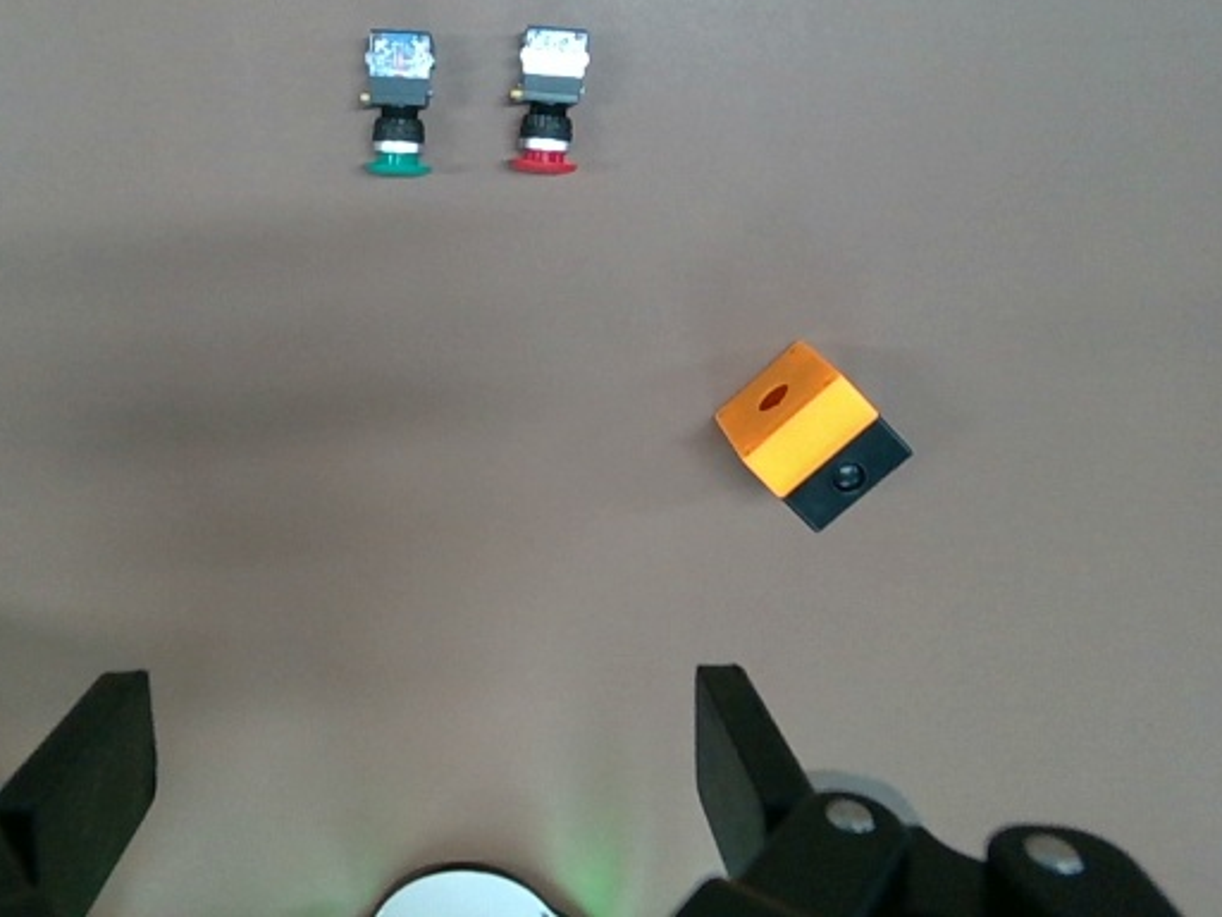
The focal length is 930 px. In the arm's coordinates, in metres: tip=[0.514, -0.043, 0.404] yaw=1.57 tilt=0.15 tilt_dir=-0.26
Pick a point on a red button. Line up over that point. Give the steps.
Red button: at (545, 106)
Where the gripper would land: (487, 269)
Gap right in the image ≈ 0.033 m
Gap up in the image ≈ 0.096 m
Image right, in the arm's axes = (cos(yaw), sin(yaw)) = (cos(1.57), sin(1.57)) = (0.001, 1.000)
Image up, in the arm's axes = (-sin(yaw), cos(yaw)) = (-1.000, 0.001)
Move = gap right × image right + gap up × image up = 0.033 × (0.001, 1.000) + 0.096 × (-1.000, 0.001) = (-0.096, 0.033) m
Target = tip + move = (0.514, -0.043) + (-0.096, 0.033) = (0.418, -0.010) m
Distance to move = √((-0.096)² + 0.033²) = 0.102 m
Lined up to begin with (within 0.02 m)? 0.102 ≥ 0.02, so no
